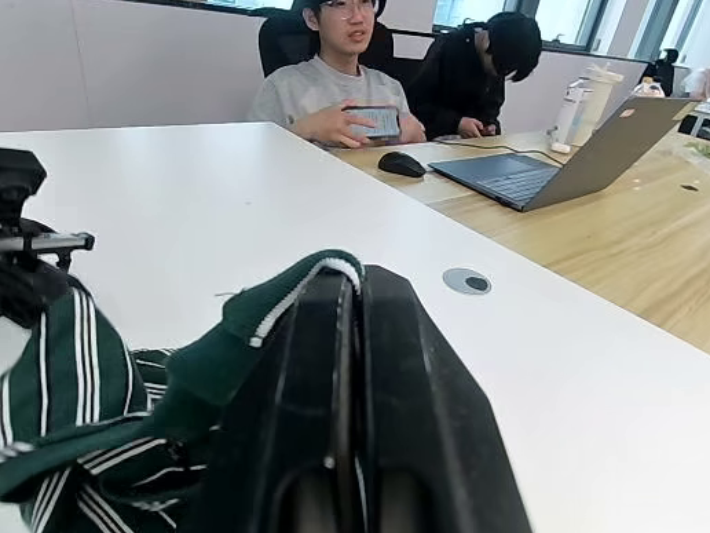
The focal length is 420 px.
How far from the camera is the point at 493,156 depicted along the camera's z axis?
3.330ft

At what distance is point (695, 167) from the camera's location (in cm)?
117.1

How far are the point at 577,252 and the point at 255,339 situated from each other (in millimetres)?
595

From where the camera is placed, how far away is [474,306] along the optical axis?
1.462 feet

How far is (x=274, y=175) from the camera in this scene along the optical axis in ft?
2.377

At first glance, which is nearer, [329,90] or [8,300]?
[8,300]

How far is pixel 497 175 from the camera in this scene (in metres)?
0.867

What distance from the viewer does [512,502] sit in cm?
5.3

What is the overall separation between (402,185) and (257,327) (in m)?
0.731

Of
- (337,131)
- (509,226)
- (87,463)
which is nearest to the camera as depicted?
(87,463)

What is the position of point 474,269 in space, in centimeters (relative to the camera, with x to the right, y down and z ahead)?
(14.5, 0.3, 51.4)

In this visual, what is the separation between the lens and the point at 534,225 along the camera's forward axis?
0.668 m

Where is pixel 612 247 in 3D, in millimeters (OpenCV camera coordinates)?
(372, -28, 615)

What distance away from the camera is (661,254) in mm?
611

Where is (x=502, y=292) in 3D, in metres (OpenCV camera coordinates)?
(0.166, 0.029, 0.473)

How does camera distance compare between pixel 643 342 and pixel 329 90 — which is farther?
pixel 329 90

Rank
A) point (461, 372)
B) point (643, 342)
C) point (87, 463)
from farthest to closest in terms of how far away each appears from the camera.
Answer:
point (643, 342), point (87, 463), point (461, 372)

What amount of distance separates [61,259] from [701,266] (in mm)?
754

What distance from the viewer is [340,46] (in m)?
1.030

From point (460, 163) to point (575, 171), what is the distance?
0.267 metres

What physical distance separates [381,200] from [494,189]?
237mm

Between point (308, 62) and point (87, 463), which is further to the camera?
point (308, 62)

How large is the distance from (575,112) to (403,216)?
2.619 ft
